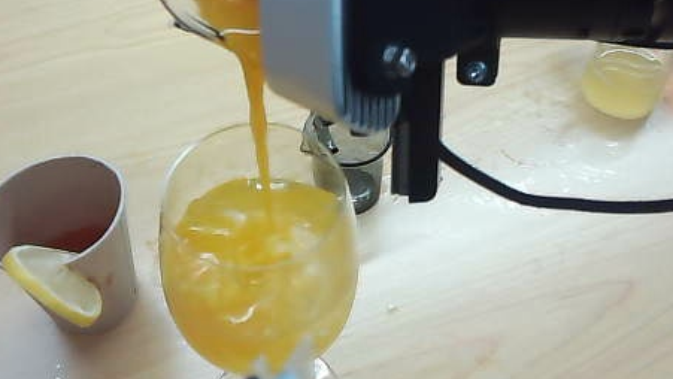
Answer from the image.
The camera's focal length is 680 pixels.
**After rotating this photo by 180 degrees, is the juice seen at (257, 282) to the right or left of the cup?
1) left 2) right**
1

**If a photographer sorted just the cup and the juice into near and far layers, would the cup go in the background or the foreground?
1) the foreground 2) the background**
2

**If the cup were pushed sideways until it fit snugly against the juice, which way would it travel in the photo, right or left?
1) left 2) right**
2

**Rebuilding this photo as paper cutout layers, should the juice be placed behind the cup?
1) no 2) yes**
1

